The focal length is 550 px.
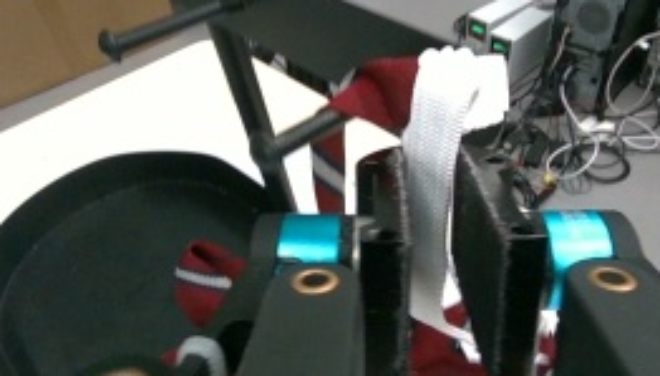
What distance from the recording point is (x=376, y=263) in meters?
0.076

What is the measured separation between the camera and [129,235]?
35.1 centimetres

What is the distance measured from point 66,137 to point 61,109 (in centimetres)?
5.0

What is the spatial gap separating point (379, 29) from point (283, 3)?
3.9cm

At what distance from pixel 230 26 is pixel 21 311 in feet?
0.773

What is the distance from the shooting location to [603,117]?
1.402 meters

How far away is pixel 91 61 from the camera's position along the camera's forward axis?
179.9cm

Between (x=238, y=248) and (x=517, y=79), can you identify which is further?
(x=517, y=79)

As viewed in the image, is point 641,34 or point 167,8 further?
point 167,8

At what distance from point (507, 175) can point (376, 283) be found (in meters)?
0.030

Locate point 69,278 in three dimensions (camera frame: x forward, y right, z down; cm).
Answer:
(33.2, -15.1, 5.3)

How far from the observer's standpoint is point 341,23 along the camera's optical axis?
13.4 centimetres

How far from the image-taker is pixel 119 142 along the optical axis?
0.430 metres

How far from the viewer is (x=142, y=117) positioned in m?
0.455

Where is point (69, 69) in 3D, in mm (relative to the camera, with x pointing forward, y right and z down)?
(1770, -814, -373)

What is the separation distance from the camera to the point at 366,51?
0.132 metres

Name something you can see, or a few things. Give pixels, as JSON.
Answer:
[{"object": "rack", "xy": [215, 3]}]

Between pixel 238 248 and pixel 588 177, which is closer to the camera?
pixel 238 248
